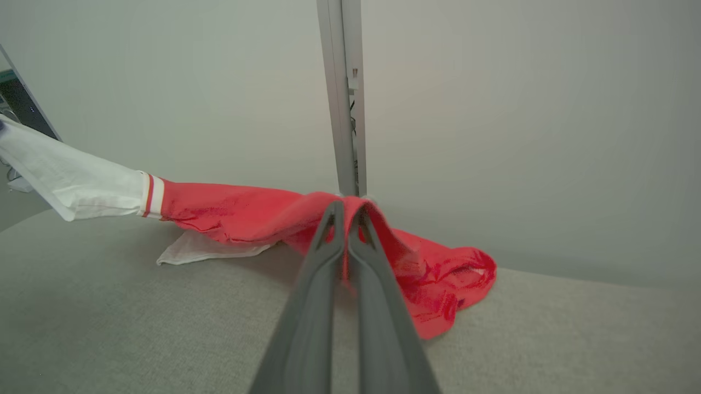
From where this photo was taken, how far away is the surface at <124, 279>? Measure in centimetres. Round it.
28 cm
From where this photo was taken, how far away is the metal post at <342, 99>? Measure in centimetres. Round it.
48 cm
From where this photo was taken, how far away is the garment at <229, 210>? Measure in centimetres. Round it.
27 cm
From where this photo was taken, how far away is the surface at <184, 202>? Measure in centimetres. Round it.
27 cm
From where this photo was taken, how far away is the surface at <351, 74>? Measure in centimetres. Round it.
45 cm
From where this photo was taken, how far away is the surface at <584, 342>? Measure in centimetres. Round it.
21 cm
